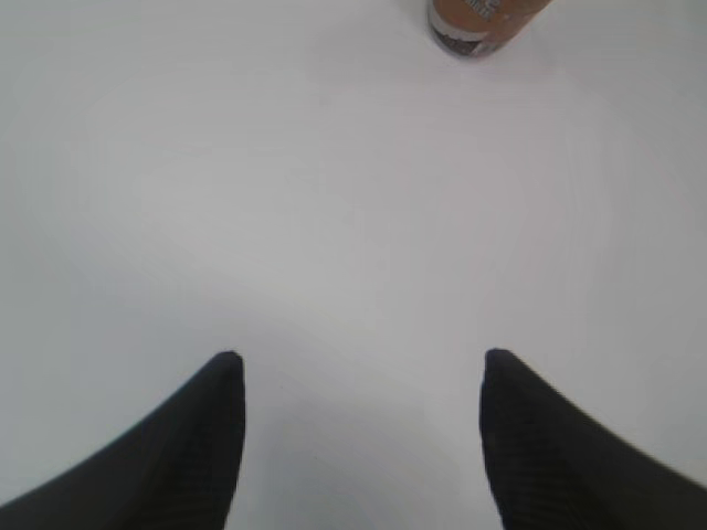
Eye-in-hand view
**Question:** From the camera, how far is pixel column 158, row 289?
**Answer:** 287 millimetres, roughly.

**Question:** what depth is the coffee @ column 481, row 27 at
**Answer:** Around 295 millimetres.

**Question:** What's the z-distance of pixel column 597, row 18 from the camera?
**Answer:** 355 millimetres.

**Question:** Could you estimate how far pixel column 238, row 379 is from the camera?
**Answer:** Pixel column 238, row 379 sits about 111 millimetres away.

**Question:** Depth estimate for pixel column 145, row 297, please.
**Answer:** Roughly 285 millimetres.

